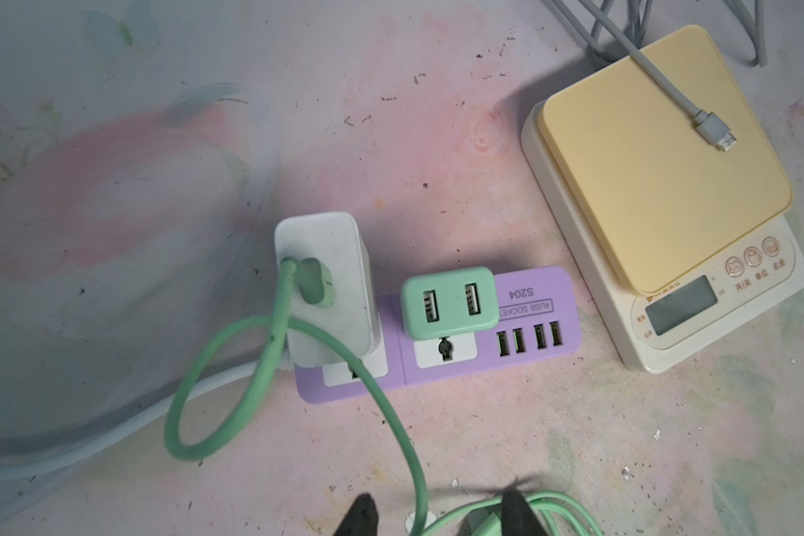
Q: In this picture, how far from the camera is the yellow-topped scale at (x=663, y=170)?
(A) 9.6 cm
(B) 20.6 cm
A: (B) 20.6 cm
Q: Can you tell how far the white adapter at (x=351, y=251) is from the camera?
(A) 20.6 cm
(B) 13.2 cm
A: (B) 13.2 cm
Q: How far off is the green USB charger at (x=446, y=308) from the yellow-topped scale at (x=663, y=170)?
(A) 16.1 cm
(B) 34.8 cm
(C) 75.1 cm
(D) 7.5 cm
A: (A) 16.1 cm
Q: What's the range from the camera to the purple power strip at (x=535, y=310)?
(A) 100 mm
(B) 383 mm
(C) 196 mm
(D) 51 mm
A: (C) 196 mm
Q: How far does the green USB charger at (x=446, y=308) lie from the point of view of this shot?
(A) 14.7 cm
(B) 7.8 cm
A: (A) 14.7 cm
